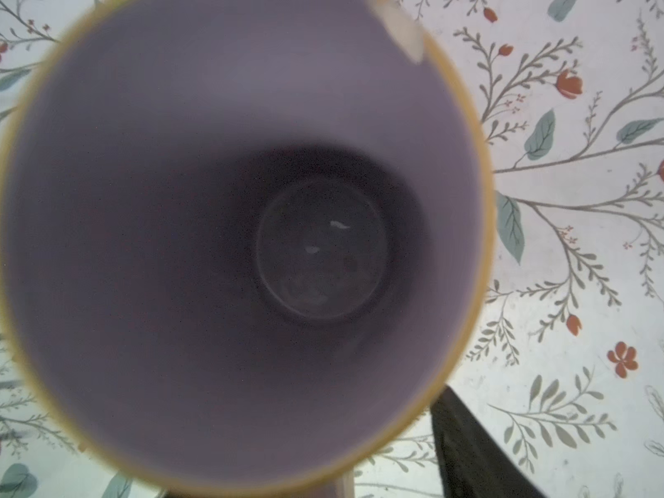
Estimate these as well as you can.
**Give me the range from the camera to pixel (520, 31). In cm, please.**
16.1cm

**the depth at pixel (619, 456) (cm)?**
14.1cm

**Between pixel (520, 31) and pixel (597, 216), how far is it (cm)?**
11.5cm

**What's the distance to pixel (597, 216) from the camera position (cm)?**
14.9cm

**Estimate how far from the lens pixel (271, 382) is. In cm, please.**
8.6cm

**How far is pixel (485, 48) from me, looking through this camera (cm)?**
16.2cm

